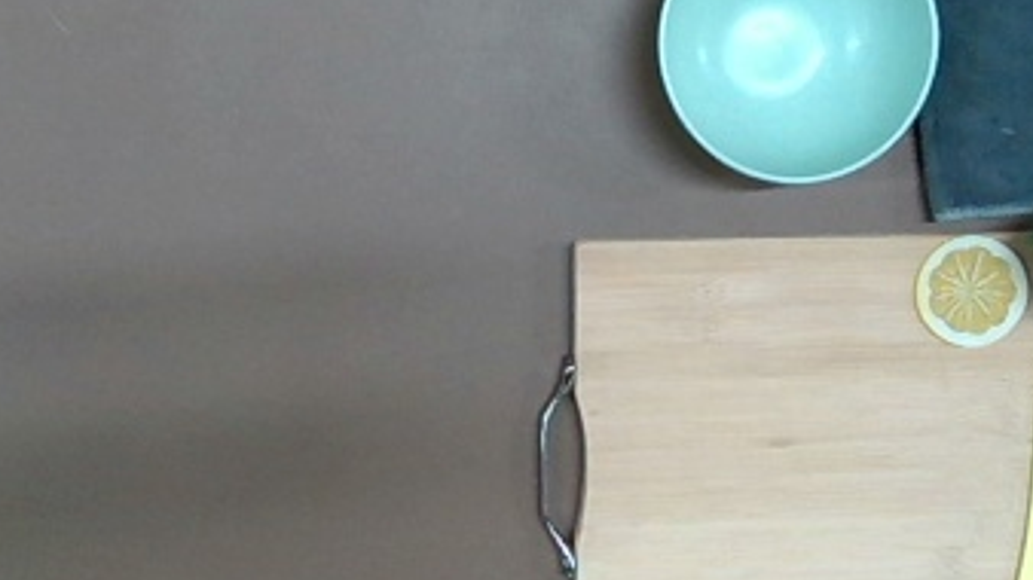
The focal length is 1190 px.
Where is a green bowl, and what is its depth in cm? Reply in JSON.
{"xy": [799, 19], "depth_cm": 59.2}
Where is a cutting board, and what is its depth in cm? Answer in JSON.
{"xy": [805, 468], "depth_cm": 61.7}
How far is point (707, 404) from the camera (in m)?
0.61
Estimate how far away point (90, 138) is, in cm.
59.2
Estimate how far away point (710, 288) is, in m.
0.61
